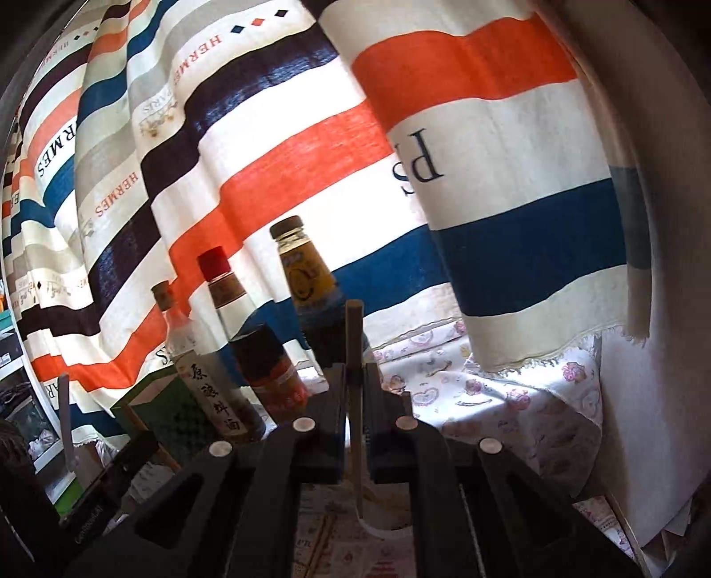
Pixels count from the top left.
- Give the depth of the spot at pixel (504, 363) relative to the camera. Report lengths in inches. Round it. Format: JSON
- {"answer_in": 7}
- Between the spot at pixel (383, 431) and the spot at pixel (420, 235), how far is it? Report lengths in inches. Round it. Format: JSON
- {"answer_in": 9}
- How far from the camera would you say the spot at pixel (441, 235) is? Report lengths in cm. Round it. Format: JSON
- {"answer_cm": 17}
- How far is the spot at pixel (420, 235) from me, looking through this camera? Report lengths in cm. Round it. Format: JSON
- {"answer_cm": 26}
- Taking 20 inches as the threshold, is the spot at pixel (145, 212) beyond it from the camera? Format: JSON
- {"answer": false}
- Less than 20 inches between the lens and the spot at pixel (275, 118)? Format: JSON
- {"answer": true}
